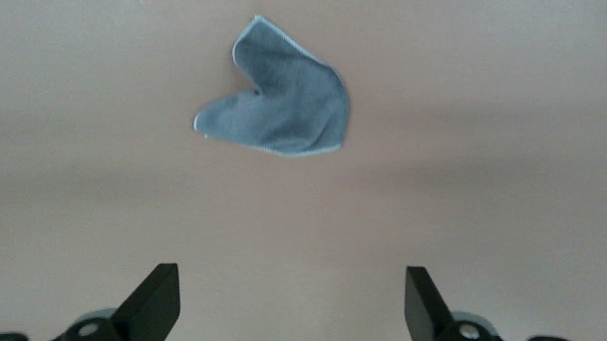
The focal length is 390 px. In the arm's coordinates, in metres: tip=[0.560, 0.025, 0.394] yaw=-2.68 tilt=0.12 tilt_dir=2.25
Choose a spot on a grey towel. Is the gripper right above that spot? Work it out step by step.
Grey towel: at (293, 116)
Where the gripper would land: (303, 113)
Gap right in the image: about -0.014 m
Gap up in the image: about -0.004 m
Image right, in the arm's axes = (cos(yaw), sin(yaw)) = (cos(-2.68), sin(-2.68)) = (-0.895, -0.445)
Image up, in the arm's axes = (-sin(yaw), cos(yaw)) = (0.445, -0.895)
Move = gap right * image right + gap up * image up = -0.014 * (-0.895, -0.445) + (-0.004) * (0.445, -0.895) = (0.011, 0.010) m
Goal = tip + move = (0.560, 0.025) + (0.011, 0.010) = (0.571, 0.035) m
Distance to move = sqrt(0.011^2 + 0.010^2) = 0.015 m
Lined up (within 0.02 m)? 0.015 < 0.02, so yes
